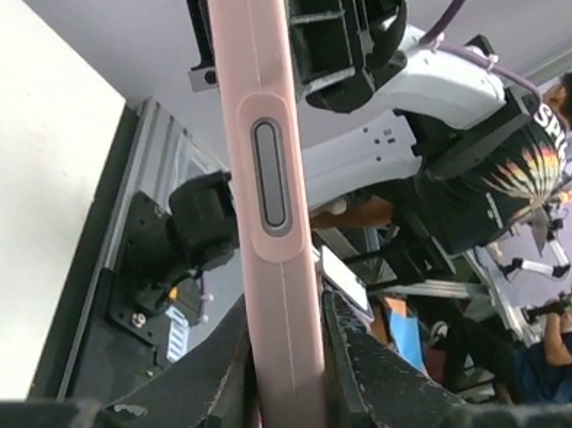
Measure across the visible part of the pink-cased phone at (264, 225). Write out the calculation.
True size: about 1.1 cm
Edges: (239, 228), (307, 220)
Size in the image = sqrt((307 - 239)^2 + (228 - 220)^2) = 68 px
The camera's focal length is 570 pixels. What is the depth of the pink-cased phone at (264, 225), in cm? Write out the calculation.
Distance from the camera = focal length * true size / size in the image = 570 * 1.1 / 68 = 9.2 cm
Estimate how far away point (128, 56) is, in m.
0.80
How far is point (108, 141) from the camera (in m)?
0.71
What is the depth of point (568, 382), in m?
2.90
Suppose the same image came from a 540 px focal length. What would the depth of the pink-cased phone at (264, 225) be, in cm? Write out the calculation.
Distance from the camera = focal length * true size / size in the image = 540 * 1.1 / 68 = 8.7 cm
